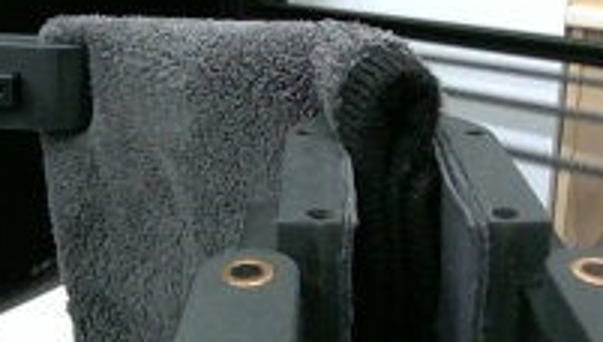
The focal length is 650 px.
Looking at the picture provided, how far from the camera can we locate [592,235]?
1.792 metres

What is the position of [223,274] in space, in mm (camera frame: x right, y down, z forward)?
(-8, 11, 69)

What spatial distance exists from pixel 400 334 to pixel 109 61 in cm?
11.9

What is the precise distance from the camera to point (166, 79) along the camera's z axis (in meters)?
0.161

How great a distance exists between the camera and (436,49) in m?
1.562

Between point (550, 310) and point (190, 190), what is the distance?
0.102 m

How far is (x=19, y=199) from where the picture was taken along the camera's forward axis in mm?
1558

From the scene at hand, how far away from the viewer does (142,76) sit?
16.7 centimetres

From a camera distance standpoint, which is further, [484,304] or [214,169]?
[214,169]

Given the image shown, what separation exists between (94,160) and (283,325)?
0.446 ft

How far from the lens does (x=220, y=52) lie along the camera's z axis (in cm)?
14.5

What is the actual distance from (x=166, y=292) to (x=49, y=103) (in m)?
0.061

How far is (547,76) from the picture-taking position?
140.2cm

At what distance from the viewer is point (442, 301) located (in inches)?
3.59

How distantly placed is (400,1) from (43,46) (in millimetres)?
1510

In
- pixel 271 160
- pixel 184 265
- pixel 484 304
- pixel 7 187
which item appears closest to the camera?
pixel 484 304

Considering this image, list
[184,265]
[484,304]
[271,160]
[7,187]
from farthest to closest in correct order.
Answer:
[7,187] > [184,265] > [271,160] > [484,304]

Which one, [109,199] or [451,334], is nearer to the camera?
[451,334]

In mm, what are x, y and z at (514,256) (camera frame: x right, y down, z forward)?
(24, 10, 74)

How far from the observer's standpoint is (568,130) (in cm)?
147.5

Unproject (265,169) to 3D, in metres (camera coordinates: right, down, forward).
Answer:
(-0.007, 0.000, 0.127)

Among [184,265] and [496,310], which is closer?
[496,310]

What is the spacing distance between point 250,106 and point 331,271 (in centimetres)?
6.5
